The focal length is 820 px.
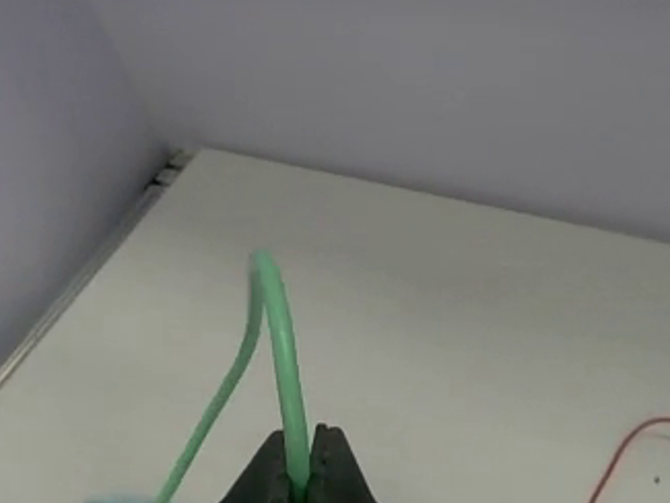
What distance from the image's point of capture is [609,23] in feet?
2.02

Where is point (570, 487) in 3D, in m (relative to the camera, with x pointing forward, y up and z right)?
(0.596, -0.177, 0.177)

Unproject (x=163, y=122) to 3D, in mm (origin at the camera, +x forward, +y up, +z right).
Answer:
(1030, 157, -211)

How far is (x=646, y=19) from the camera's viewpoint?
1.960 ft

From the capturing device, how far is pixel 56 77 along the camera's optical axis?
2.966ft

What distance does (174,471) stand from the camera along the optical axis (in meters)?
0.65

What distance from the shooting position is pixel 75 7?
909 mm

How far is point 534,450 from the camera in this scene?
2.048 ft

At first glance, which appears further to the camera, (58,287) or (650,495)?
(58,287)

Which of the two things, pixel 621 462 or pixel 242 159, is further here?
pixel 242 159

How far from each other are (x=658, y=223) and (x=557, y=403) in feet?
0.66

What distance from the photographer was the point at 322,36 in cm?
78.1

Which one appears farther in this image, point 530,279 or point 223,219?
point 223,219

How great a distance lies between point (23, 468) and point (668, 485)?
56.5 cm

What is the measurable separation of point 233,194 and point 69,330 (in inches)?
9.23

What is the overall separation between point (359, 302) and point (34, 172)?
39.8 cm

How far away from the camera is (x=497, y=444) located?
636 mm

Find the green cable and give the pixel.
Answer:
(281,324)
